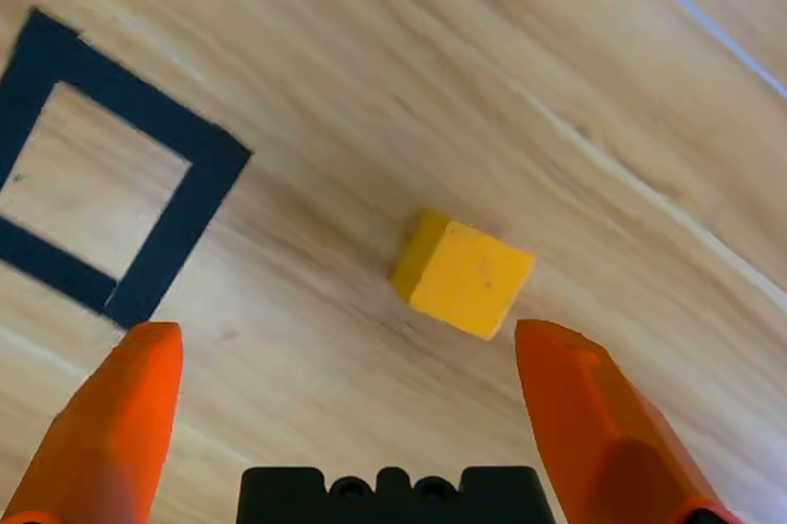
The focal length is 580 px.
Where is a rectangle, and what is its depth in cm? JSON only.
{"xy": [88, 186], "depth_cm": 25.1}
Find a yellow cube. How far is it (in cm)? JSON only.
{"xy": [464, 272], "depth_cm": 23.4}
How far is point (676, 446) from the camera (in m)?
0.099
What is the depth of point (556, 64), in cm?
25.1
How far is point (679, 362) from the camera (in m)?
0.298
